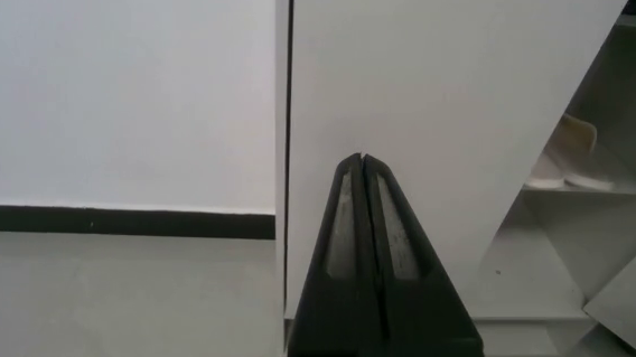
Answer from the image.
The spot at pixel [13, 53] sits 55.3 centimetres from the camera.
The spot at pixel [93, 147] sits 65.2 centimetres from the camera.
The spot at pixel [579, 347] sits 66.3 centimetres from the camera.
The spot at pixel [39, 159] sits 66.7 centimetres from the camera.
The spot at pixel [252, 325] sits 64.1 centimetres from the camera.
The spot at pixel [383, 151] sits 31.7 centimetres from the camera.
